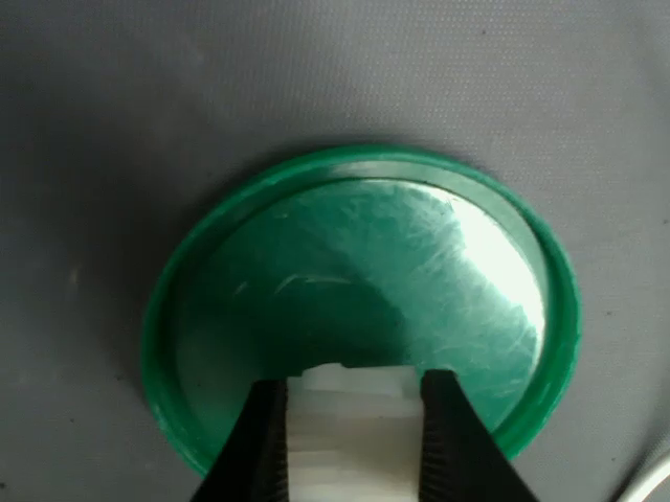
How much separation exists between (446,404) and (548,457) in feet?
0.197

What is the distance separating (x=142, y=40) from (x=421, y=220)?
0.183 ft

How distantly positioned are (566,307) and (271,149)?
2.60 inches

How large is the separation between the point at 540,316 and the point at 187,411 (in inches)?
2.89

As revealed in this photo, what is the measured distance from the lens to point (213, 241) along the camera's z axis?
0.114 m

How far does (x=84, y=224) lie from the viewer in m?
0.113

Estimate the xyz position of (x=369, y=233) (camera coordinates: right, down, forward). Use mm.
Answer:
(6, -3, 116)

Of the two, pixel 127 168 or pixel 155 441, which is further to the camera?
pixel 155 441

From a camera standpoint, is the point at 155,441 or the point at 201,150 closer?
the point at 201,150

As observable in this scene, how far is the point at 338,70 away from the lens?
10.5cm

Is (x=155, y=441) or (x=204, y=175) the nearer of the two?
(x=204, y=175)

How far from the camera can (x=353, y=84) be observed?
0.106m

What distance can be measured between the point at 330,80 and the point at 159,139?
0.100 feet

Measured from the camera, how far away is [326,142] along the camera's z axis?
11.0cm

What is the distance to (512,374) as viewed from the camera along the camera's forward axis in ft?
0.436

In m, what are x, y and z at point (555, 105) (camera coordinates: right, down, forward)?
(0.037, -0.025, 0.110)

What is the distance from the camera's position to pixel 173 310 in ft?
0.391

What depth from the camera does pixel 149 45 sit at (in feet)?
0.333

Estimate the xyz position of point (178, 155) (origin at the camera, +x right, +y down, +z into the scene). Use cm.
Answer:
(-2.7, -1.7, 10.9)

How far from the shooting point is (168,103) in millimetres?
106
